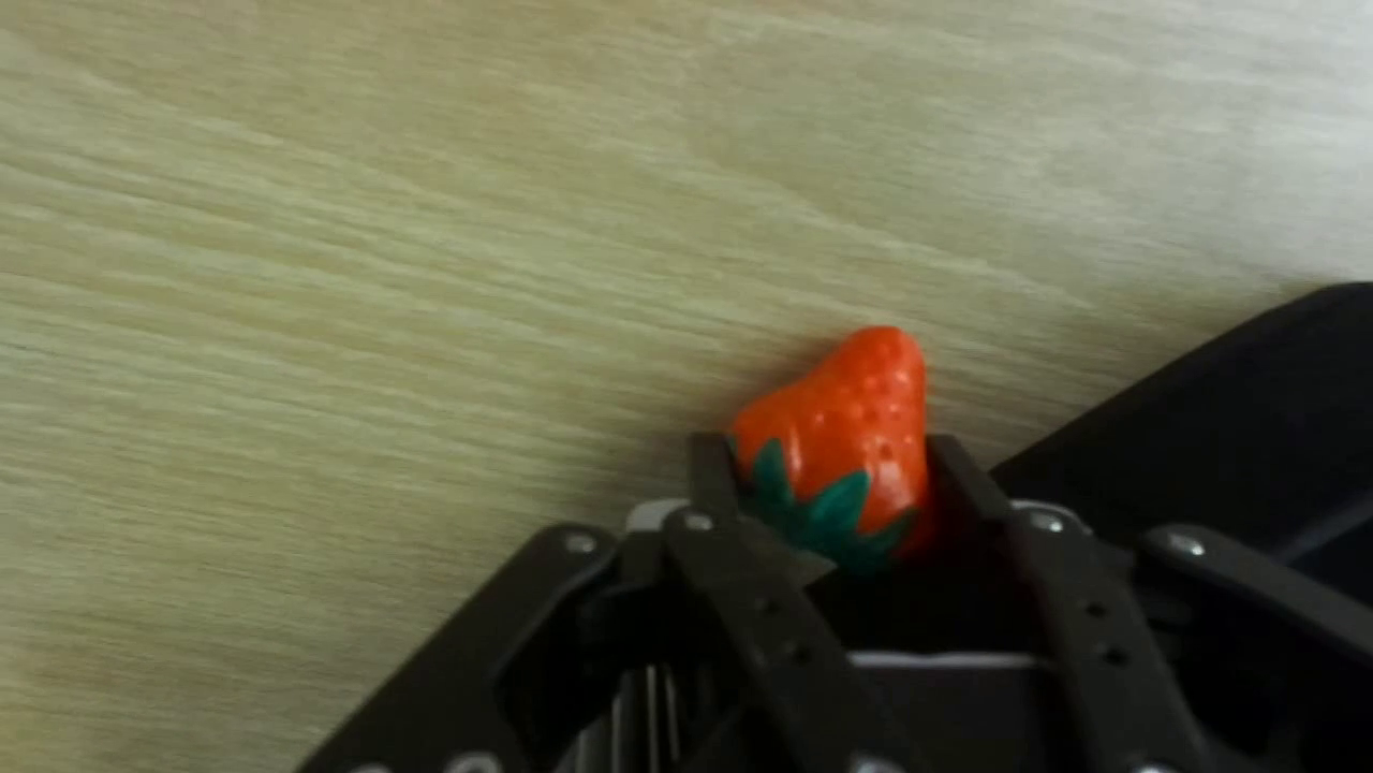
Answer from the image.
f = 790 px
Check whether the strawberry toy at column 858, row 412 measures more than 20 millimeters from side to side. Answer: yes
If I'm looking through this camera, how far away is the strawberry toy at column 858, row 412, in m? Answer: Around 0.147 meters.
